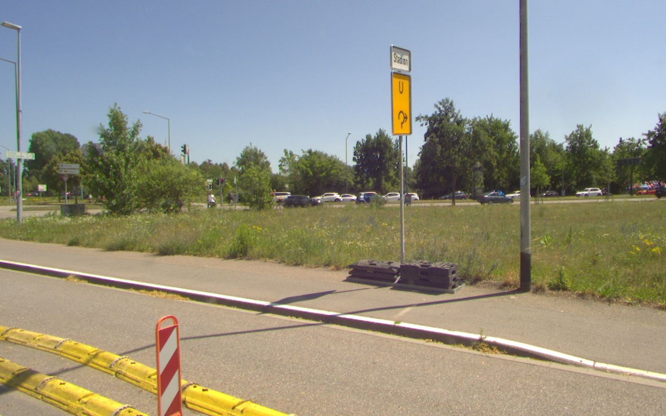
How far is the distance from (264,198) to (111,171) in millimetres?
10735

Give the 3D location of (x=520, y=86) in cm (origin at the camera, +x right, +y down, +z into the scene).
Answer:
(267, -165, 612)

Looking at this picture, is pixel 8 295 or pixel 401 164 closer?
pixel 8 295

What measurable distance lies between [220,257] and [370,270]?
4355mm

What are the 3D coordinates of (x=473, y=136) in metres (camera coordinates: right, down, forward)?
(14.40, -7.03, 44.74)

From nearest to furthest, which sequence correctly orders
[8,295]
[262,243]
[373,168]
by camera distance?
[8,295] → [262,243] → [373,168]

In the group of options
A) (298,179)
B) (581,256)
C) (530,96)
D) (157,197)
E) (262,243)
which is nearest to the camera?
(530,96)

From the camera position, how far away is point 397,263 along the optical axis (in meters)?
7.21

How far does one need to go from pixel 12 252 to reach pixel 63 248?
3.57ft

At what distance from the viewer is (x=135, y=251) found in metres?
12.0

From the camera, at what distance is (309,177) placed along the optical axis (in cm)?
6901

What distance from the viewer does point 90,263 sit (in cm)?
1014

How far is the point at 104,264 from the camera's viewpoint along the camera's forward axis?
33.1ft

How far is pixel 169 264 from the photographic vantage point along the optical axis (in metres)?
9.81

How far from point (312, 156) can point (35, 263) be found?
5787cm

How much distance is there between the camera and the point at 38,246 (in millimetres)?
13668

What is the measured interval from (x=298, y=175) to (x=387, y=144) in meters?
16.8

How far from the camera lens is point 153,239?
12706mm

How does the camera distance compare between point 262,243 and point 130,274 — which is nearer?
point 130,274

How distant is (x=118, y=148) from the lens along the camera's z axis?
26.4 meters

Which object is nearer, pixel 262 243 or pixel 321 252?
pixel 321 252

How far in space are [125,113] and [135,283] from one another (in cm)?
2060

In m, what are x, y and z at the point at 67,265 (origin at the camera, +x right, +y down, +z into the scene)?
(-5.57, 1.15, 10.08)
